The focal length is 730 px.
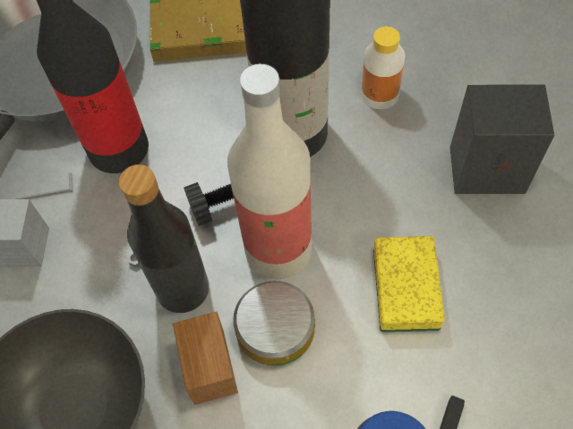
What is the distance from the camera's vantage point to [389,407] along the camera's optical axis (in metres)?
0.73

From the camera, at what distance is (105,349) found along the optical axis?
2.478 ft

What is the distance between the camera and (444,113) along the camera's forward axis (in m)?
0.91

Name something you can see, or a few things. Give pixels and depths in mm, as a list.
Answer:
- bottle (270, 180): 636 mm
- hex key (51, 192): 870 mm
- sponge (407, 284): 767 mm
- can (274, 323): 747 mm

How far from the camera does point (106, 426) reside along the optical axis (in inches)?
28.80

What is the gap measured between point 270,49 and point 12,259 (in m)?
0.38

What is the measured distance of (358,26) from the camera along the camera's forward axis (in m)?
0.98

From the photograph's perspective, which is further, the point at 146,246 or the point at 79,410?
the point at 79,410

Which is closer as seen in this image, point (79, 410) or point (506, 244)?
point (79, 410)

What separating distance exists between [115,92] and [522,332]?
50.2cm

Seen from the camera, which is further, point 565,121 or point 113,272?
point 565,121

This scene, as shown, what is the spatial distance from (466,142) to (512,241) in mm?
129

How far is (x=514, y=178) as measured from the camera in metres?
0.82

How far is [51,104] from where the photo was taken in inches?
36.77

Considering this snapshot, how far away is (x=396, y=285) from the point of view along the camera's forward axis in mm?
767

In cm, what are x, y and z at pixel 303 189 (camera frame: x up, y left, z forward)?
(2.3, -1.6, 67.1)

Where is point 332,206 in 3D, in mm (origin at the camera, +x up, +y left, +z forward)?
(10, -54, 850)

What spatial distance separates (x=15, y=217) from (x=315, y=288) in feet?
1.09
